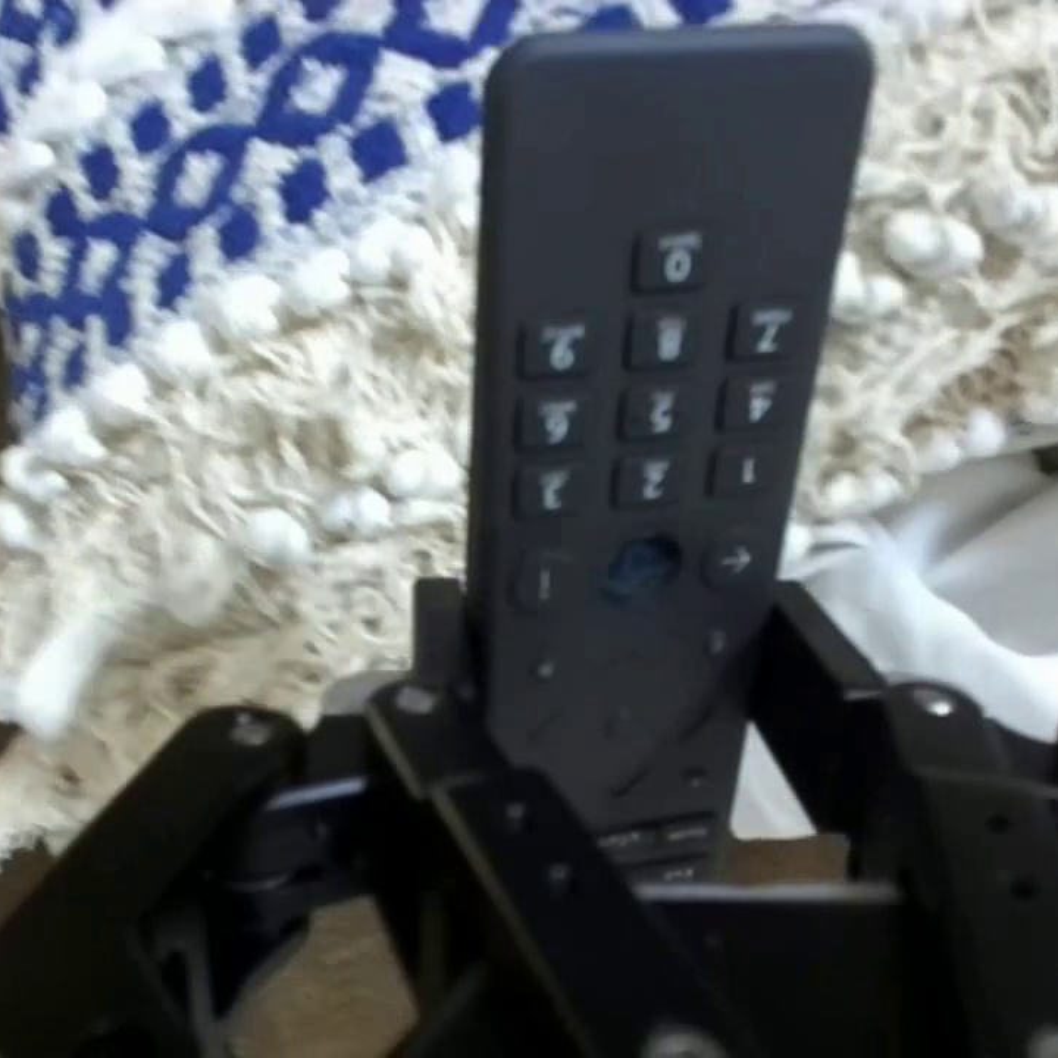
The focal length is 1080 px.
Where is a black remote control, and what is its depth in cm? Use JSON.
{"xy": [667, 134], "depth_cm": 11.7}
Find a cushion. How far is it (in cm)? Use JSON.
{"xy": [224, 144], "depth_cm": 30.6}
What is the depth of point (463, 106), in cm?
26.8
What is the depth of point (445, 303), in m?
0.245
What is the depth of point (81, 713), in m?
0.284
